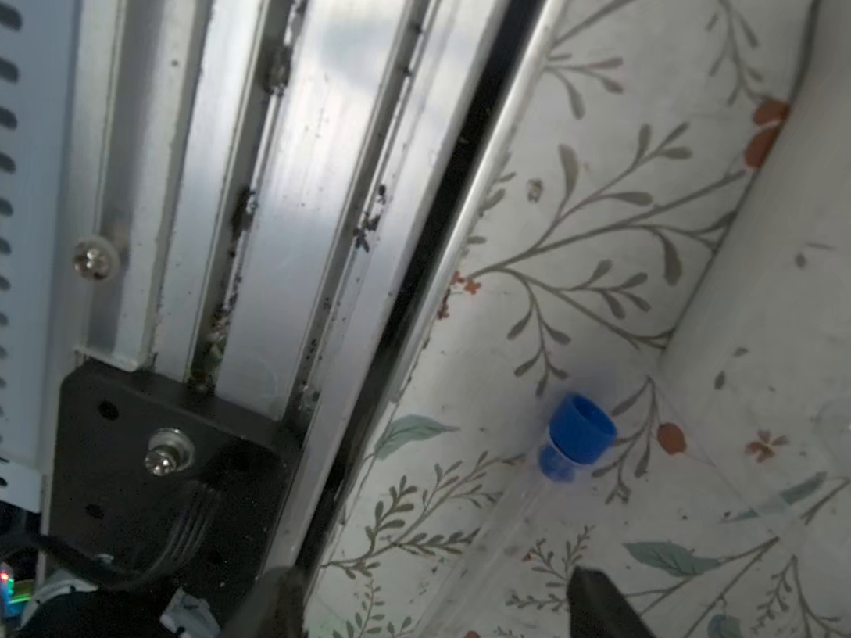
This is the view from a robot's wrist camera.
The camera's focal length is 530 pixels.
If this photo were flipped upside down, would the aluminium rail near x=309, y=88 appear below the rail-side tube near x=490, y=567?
Yes.
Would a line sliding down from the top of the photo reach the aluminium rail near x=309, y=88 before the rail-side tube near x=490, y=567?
Yes.
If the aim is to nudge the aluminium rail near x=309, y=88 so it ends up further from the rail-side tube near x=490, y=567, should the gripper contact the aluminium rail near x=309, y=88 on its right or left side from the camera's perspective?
Right.
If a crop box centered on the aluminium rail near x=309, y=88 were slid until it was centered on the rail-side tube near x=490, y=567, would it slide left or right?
Right.
